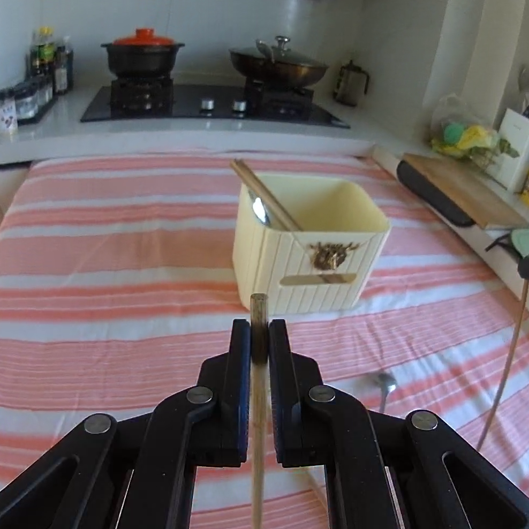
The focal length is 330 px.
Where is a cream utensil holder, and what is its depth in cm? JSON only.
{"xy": [316, 269], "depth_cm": 35.7}
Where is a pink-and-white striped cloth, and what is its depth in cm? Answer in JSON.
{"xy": [105, 293], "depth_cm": 37.4}
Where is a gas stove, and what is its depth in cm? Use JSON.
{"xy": [129, 99], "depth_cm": 81.1}
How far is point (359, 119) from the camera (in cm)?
106.9
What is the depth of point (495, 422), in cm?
28.6
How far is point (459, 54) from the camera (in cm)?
82.6
